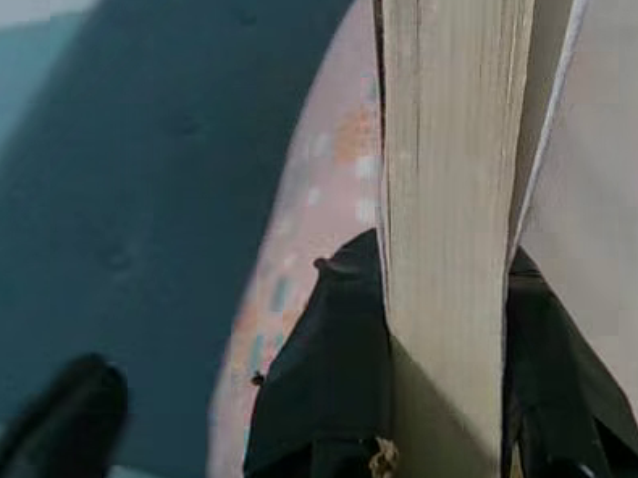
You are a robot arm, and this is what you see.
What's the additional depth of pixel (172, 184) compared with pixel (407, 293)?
about 0.852 meters
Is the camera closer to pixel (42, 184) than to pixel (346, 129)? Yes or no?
no
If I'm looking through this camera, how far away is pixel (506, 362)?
about 0.073 meters
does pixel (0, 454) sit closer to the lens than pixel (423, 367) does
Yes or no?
no
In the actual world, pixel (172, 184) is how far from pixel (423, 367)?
about 0.884 meters
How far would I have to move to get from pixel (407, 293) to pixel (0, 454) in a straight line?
about 0.183 meters
